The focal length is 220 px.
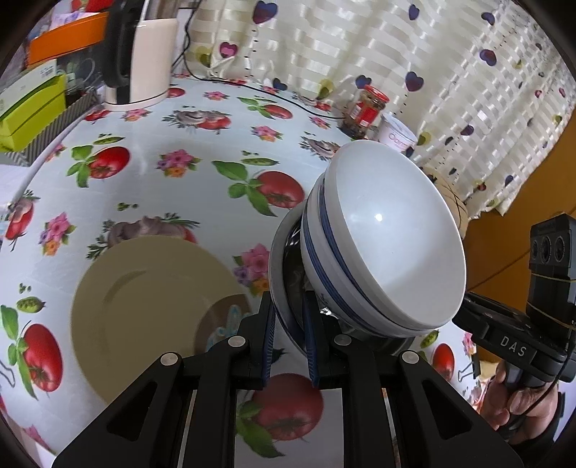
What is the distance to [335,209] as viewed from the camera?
0.277 feet

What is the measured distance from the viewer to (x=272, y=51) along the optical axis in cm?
37.4

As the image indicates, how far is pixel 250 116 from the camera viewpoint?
0.37m

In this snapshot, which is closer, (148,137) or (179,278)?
(179,278)

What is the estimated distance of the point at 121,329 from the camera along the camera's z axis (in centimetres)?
12.4

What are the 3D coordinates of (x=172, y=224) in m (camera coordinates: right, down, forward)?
(-0.116, -0.018, 0.205)

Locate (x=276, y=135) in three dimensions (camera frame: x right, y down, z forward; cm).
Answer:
(-1.7, -18.6, 35.6)

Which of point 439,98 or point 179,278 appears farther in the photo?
point 439,98

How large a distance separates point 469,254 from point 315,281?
1131 mm

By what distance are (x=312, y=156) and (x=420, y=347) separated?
0.34 m

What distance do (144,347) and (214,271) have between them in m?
0.08

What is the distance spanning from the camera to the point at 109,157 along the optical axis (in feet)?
0.70

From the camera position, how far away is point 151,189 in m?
0.21

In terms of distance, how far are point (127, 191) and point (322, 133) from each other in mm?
383

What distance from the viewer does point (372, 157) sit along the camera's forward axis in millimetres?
119

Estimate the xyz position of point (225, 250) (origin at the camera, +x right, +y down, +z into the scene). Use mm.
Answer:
(-60, 9, 212)

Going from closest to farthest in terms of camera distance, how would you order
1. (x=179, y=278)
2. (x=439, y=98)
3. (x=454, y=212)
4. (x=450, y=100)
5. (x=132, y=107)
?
(x=179, y=278) → (x=132, y=107) → (x=439, y=98) → (x=450, y=100) → (x=454, y=212)

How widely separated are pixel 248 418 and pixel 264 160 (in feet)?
1.03

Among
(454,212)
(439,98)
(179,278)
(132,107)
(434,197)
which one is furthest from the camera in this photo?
(454,212)

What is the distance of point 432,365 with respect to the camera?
220mm

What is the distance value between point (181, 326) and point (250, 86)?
553mm

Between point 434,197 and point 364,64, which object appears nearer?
point 434,197

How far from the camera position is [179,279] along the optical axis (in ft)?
0.51
